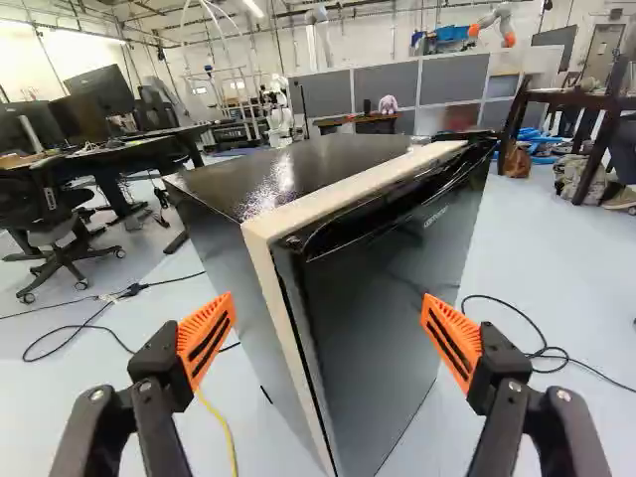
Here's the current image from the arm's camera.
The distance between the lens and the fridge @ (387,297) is 31.5cm.
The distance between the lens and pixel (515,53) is 284.0cm.
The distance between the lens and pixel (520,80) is 298.6cm.
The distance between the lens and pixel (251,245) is 23.4cm.
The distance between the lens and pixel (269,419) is 78.3cm.
